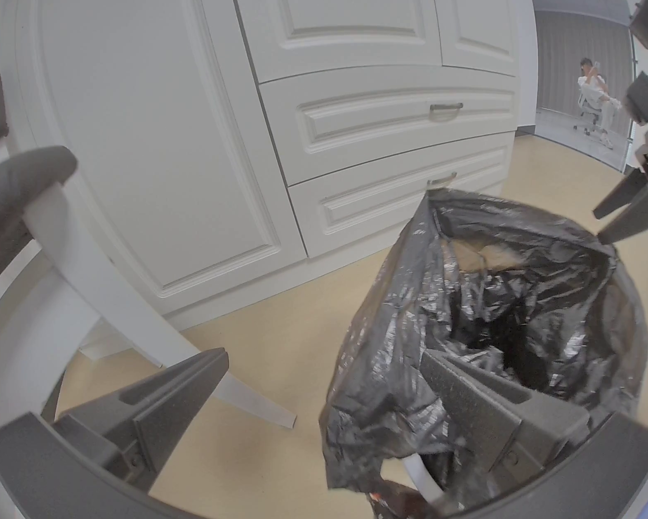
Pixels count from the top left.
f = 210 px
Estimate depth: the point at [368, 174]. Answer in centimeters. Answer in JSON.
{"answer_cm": 42.5}
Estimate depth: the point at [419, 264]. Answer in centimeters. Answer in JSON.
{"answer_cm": 14.6}
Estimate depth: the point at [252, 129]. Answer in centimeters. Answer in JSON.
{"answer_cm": 29.8}
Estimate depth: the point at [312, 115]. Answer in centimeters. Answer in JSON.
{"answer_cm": 31.7}
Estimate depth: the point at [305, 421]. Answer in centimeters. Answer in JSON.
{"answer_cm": 31.6}
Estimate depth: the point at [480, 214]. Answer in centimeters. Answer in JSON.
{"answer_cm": 15.2}
